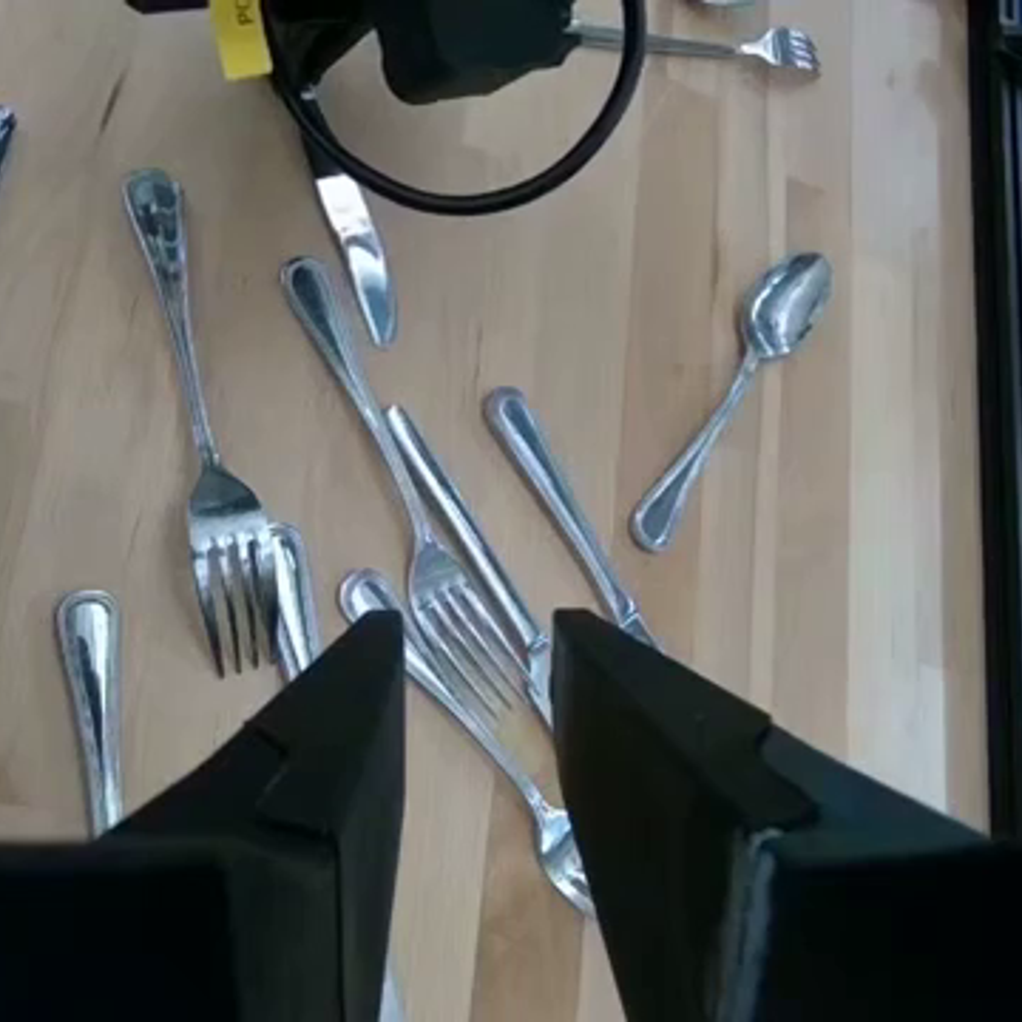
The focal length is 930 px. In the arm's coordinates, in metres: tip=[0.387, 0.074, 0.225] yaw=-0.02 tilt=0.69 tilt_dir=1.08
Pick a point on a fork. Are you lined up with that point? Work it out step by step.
Fork: pixel (461, 631)
Going straight down, the gripper lands at: (182, 709)
Error right in the picture: about 0.106 m
Error up in the picture: about 0.031 m
Picture right, in the arm's axes = (cos(yaw), sin(yaw)) = (cos(-0.02), sin(-0.02)) = (1.000, -0.020)
Picture up, in the arm's axes = (-sin(yaw), cos(yaw)) = (0.020, 1.000)
Move = error right * picture right + error up * picture up = 0.106 * (1.000, -0.020) + 0.031 * (0.020, 1.000) = (0.107, 0.029) m
New position = tip + move = (0.387, 0.074) + (0.107, 0.029) = (0.494, 0.103) m
Length of the move = sqrt(0.107^2 + 0.029^2) = 0.111 m
Lined up (within 0.02 m)? 0.111 >= 0.02, so no
